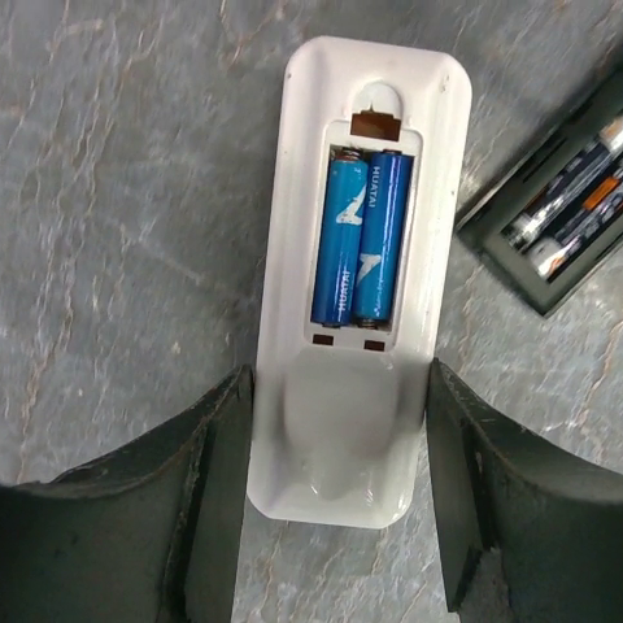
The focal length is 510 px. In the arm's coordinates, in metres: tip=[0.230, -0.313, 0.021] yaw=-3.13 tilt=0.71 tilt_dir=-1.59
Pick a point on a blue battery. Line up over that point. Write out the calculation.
Blue battery: at (348, 169)
Spot straight below the gripper: (341, 379)
Gap right in the image ≈ 0.002 m
Gap up in the image ≈ 0.058 m
Image right, in the arm's axes = (cos(yaw), sin(yaw)) = (cos(-3.13), sin(-3.13)) = (-1.000, -0.012)
Image up, in the arm's axes = (-sin(yaw), cos(yaw)) = (0.012, -1.000)
Move = gap right · image right + gap up · image up = 0.002 · (-1.000, -0.012) + 0.058 · (0.012, -1.000) = (-0.001, -0.058) m
Target = tip + move = (0.230, -0.313) + (-0.001, -0.058) = (0.229, -0.371) m
Distance to move = √((-0.001)² + (-0.058)²) = 0.058 m
Lined up before the move (within 0.02 m)? 0.058 ≥ 0.02, so no
